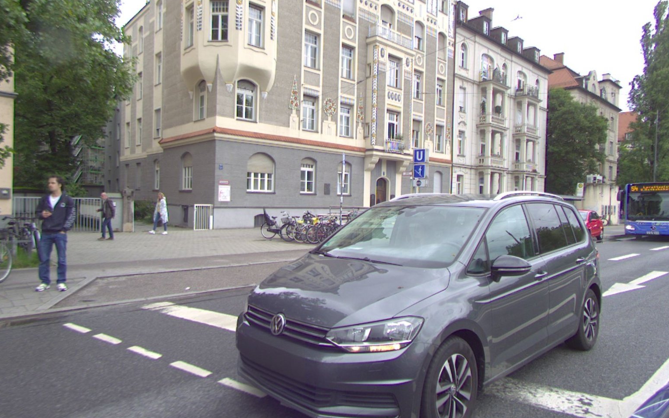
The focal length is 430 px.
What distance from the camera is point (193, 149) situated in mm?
23564

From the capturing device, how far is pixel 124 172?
37.6 m

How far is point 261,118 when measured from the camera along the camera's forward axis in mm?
23639

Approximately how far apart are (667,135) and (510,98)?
23602mm

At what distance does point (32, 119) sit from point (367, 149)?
33881mm

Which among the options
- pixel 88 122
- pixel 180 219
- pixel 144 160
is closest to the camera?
pixel 180 219

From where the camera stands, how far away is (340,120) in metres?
31.6

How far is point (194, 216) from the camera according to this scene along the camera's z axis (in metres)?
21.0

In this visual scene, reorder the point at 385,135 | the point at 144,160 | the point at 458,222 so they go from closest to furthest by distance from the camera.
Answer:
the point at 458,222 < the point at 385,135 < the point at 144,160

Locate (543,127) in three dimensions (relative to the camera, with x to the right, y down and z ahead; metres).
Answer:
(23.66, -8.99, 51.25)

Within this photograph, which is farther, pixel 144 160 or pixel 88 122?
pixel 88 122

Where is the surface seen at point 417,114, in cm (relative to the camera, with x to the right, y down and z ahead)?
(638, -709, 3396)

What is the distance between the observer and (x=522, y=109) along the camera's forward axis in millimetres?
47139

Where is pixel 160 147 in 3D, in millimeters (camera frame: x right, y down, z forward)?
(-12258, -4143, 29422)

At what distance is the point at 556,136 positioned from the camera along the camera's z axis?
171 ft

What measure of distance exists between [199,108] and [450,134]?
72.9ft

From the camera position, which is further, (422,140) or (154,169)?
(422,140)

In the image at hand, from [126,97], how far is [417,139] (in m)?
28.5

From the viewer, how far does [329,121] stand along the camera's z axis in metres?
27.2

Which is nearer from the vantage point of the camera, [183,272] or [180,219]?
[183,272]

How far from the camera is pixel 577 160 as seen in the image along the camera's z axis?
52.2 m

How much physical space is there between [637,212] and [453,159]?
14.6m

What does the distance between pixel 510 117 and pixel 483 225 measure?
4597 cm
